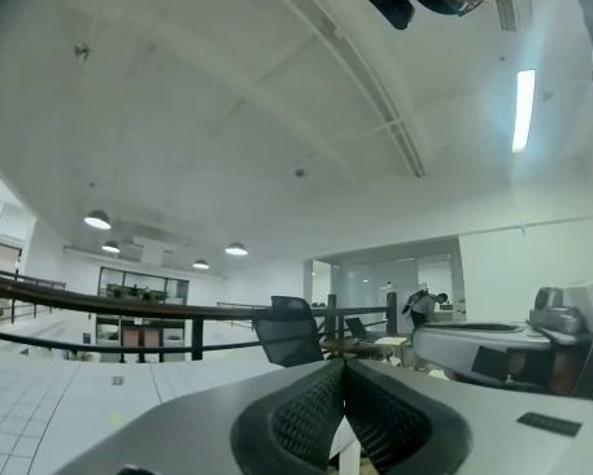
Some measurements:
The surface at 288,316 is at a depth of 1.27 m.
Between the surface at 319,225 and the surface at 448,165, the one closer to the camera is the surface at 448,165.
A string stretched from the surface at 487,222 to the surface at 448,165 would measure 1.23 m.
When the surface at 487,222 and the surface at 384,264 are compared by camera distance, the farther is the surface at 384,264.
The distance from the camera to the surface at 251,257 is 5.94 m.
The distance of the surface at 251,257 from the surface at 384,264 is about 3.88 m.
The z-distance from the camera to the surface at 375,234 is 3.40 m.
